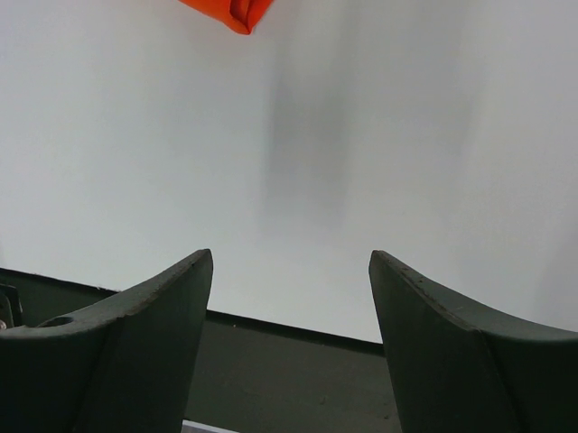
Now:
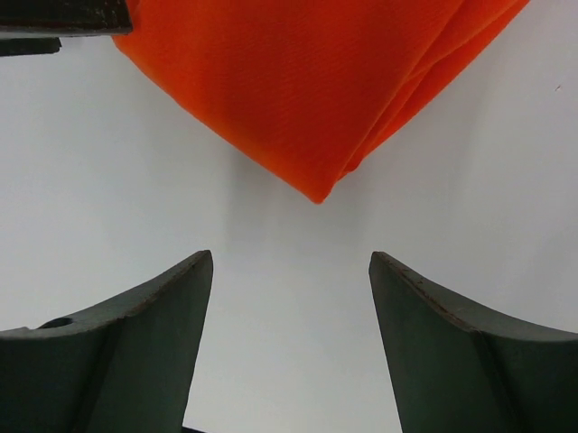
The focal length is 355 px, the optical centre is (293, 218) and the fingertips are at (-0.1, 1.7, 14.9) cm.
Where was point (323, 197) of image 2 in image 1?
[245, 27]
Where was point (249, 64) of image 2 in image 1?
out of view
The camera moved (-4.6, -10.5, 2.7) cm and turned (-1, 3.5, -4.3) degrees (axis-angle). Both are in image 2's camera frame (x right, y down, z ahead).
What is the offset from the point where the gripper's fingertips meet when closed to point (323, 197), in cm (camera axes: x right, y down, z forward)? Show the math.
Match in image 1: (245, 27)
Lens distortion: small
With the camera's turn undone = (245, 27) rotated by (1, -3.5, 4.3) degrees = (237, 13)
Disparity in y = 13 - 197 = -184 px
Pixels from centre = 13 - 218 = -205 px
Depth = (focal length * move down - pixels from centre * move ahead) / disparity = (355 * (-10.5) - (-205) * 2.7) / (-184) = (-3727.5 - (-553.5)) / (-184) = -3174 / (-184) = 17.2 cm
Right of the camera = (x - centre x) * depth / focal length = (323 - 293) * 17.2 / 355 = 1.5 cm
Down from the camera = (y - centre y) * depth / focal length = (197 - 218) * 17.2 / 355 = -1.0 cm
Offset = (right, down, depth) - fingertips = (1.5, -1.0, 17.2) - (-0.1, 1.7, 14.9) = (1.6, -2.7, 2.3) cm
Is that point where the fingertips would close? no
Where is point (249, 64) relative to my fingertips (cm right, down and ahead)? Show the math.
Match in image 1: out of view, so can't triangulate
Depth ≈ 14.7 cm
Right of the camera = (x - centre x) * depth / focal length = (249 - 293) * 14.7 / 355 = -1.8 cm
Down from the camera = (y - centre y) * depth / focal length = (64 - 218) * 14.7 / 355 = -6.4 cm
Offset = (right, down, depth) - fingertips = (-1.8, -6.4, 14.7) - (-0.1, 1.7, 14.9) = (-1.7, -8.1, -0.2) cm
Is that point where the fingertips would close? no
